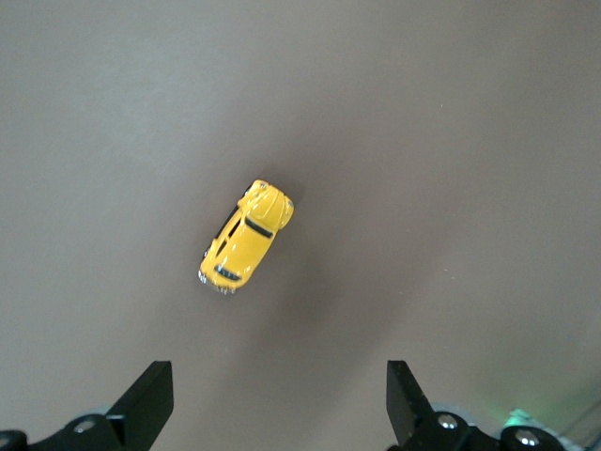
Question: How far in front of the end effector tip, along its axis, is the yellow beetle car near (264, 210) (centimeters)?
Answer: 17.0 centimetres

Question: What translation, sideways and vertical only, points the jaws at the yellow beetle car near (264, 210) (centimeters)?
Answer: 2.5 centimetres left / 6.4 centimetres up

